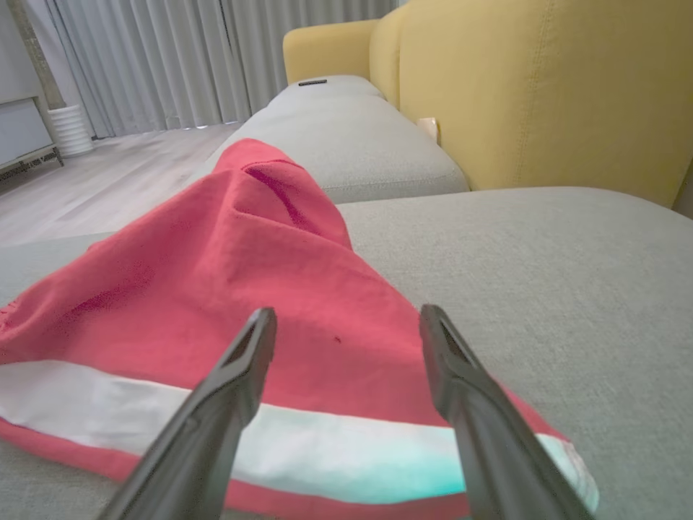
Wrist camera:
range delta the surface at <133, 42> minus the surface at <572, 107>: 275 cm
nearer the camera, the surface at <178, 252> or the surface at <187, 76>: the surface at <178, 252>
more distant: the surface at <323, 484> or the surface at <488, 128>: the surface at <488, 128>
the surface at <572, 107> distance from the surface at <304, 63>: 254 cm
